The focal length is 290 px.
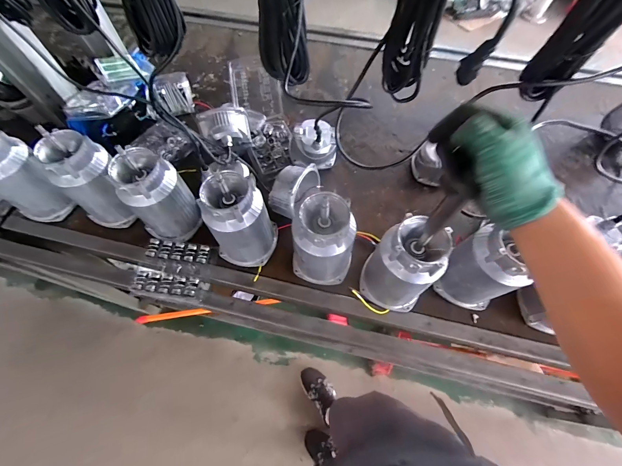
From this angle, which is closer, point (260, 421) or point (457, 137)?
point (457, 137)

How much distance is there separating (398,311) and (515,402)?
3.656 ft

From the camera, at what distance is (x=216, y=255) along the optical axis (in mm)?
684

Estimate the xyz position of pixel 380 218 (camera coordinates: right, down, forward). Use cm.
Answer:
(18.0, -3.8, 73.8)

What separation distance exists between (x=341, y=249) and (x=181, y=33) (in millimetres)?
458

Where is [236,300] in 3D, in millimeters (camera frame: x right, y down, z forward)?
(-169, 153, 651)

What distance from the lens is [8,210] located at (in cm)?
75.1

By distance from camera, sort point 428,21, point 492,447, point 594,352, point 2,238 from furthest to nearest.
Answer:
1. point 492,447
2. point 2,238
3. point 428,21
4. point 594,352

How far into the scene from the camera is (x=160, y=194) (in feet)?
1.874

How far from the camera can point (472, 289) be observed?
58.7 centimetres

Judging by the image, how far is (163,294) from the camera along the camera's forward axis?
0.636 metres

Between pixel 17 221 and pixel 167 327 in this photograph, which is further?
pixel 167 327

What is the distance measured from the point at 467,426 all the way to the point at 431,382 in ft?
0.832

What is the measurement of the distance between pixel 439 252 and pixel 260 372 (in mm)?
1141

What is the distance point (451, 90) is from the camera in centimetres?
94.8

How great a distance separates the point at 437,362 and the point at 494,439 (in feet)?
3.361

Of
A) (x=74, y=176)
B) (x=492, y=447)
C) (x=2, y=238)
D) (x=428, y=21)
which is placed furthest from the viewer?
(x=492, y=447)

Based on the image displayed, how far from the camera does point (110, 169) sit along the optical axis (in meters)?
0.544

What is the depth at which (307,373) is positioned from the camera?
1259 millimetres

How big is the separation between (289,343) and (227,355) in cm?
29.3

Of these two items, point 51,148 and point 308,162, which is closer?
point 51,148

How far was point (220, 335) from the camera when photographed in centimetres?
139.7

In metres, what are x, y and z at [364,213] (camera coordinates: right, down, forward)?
(0.141, -0.050, 0.753)
